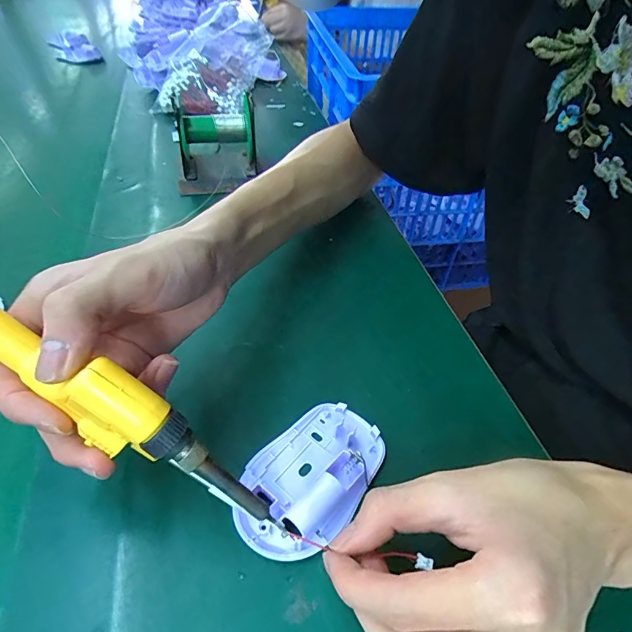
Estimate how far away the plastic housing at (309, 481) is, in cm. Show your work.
Opposite edges: (247, 545), (370, 424)
True span: about 9.8 cm
Span in the image = sqrt((370 - 247)^2 + (545 - 424)^2) = 173 px
Focal length: about 400 px
Depth = focal length * true span / span in the image = 400 * 9.8 / 173 = 22.7 cm
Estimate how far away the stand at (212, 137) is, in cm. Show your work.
Opposite edges: (248, 93), (181, 195)
True span: about 13.2 cm
Span in the image = sqrt((248 - 181)^2 + (195 - 93)^2) = 122 px
Depth = focal length * true span / span in the image = 400 * 13.2 / 122 = 43.3 cm
